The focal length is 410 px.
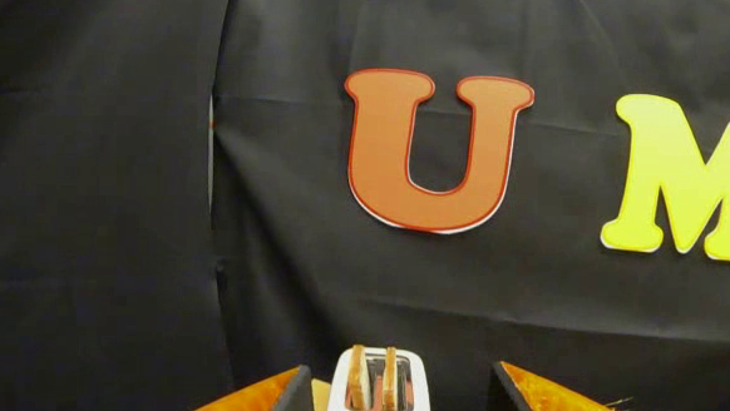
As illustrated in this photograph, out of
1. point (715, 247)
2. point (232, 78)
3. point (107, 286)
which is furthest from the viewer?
point (232, 78)

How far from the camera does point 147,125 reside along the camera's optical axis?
0.648 metres

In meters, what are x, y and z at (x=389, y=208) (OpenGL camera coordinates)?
(0.040, -0.006, -0.651)

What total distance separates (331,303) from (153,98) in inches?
21.38

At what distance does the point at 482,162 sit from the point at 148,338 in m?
0.738

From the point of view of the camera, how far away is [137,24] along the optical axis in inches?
22.92

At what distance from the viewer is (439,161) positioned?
24.31 inches

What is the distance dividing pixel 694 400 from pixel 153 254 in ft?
3.501

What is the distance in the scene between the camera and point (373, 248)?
2.171ft

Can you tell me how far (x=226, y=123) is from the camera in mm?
753

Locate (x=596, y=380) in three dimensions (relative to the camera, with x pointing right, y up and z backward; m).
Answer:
(0.384, -0.343, -0.535)

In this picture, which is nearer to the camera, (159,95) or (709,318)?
(709,318)

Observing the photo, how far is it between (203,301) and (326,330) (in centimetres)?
28.4

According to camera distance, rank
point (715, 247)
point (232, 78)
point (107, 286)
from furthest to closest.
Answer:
1. point (232, 78)
2. point (107, 286)
3. point (715, 247)

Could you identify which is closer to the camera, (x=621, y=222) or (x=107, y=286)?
(x=621, y=222)

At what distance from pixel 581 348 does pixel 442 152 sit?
0.436 meters

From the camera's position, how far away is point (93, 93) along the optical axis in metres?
0.555

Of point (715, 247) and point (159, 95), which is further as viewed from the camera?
point (159, 95)

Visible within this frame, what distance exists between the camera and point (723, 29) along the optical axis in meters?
0.401

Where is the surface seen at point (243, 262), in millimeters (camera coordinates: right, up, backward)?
(-250, -131, -785)

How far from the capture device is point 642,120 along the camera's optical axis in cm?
48.8

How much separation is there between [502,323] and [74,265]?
75.3 cm

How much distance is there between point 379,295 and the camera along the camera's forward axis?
0.665m
